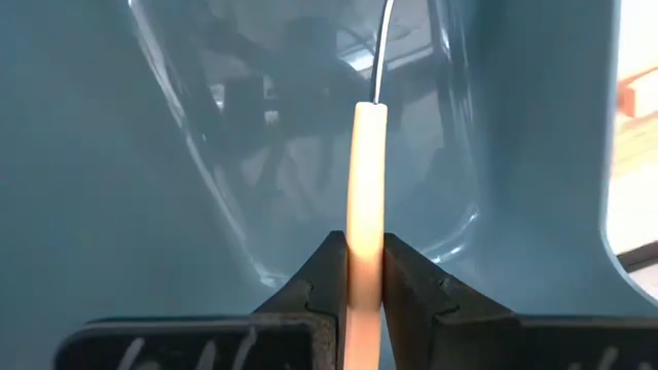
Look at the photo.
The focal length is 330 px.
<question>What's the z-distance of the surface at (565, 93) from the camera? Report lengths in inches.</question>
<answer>5.1 inches</answer>
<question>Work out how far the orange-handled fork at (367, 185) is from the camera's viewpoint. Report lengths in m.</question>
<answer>0.088 meters</answer>
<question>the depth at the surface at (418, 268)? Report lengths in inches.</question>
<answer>3.0 inches</answer>
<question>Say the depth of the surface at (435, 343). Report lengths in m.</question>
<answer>0.060 meters</answer>
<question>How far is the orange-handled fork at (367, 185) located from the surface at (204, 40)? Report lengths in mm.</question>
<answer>117 millimeters</answer>
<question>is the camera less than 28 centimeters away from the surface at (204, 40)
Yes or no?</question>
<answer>Yes</answer>
